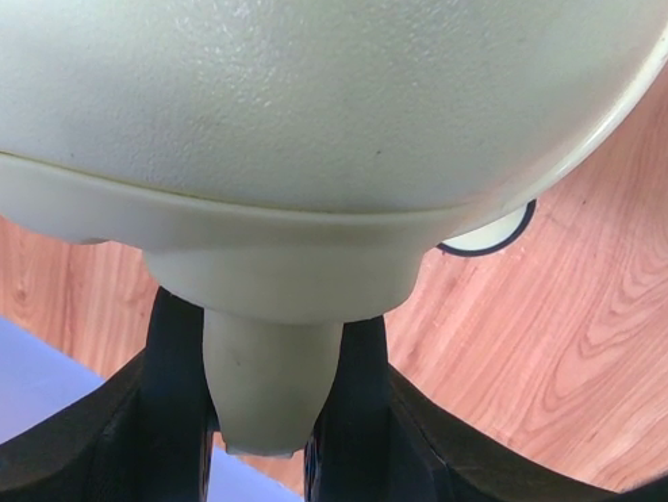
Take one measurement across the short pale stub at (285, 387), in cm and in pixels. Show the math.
Real size ≈ 2.0 cm
Opposite edges: (207, 379), (328, 392)
Apparent size = √((328 − 207)² + (392 − 379)²) = 122 px
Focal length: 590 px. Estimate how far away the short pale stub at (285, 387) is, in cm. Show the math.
Distance from the camera = focal length × real size / apparent size = 590 × 2.0 / 122 = 9.7 cm
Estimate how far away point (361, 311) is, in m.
0.08
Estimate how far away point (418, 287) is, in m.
0.35
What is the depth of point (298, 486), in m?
0.46
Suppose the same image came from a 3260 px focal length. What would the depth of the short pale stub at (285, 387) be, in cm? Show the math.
Distance from the camera = focal length × real size / apparent size = 3260 × 2.0 / 122 = 53.4 cm
